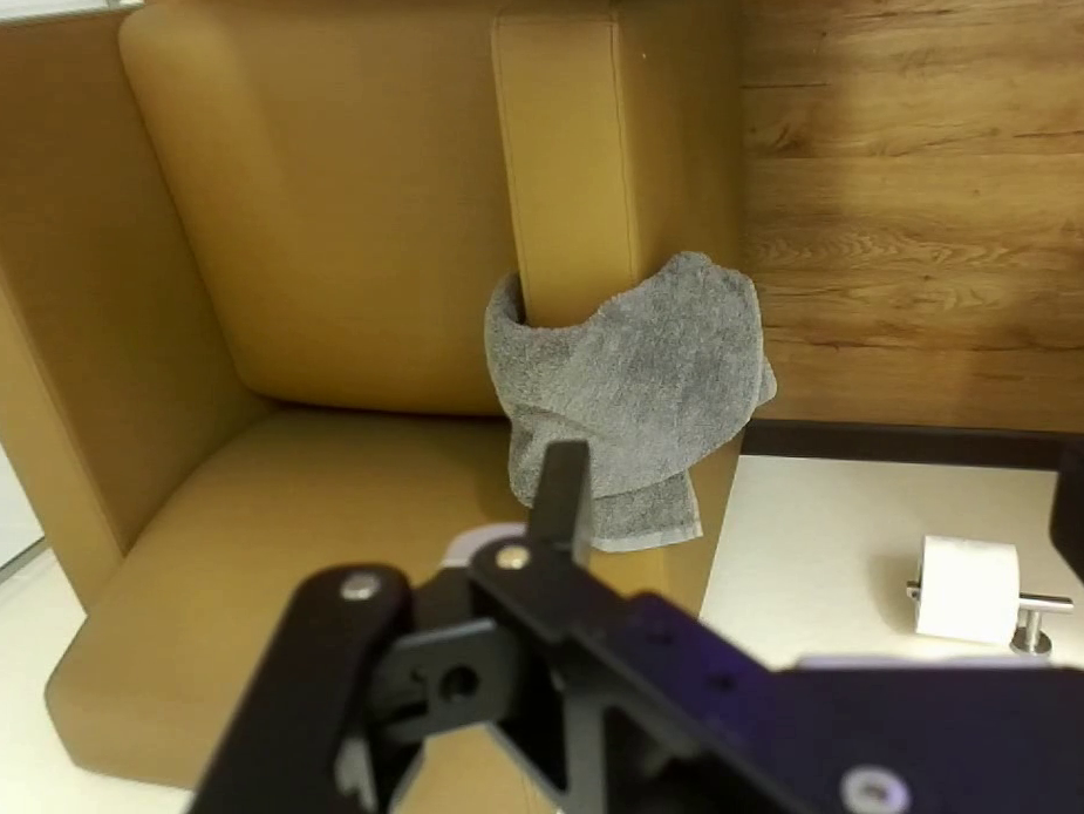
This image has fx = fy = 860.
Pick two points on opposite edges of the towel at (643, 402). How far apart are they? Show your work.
Real size ≈ 25.9 cm
Endpoints: (511, 420), (775, 386)
Size in the image = √((775 - 511)² + (420 - 386)²) = 266 px
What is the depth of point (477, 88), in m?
0.92
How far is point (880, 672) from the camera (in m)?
0.10
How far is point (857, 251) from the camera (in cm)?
139.2
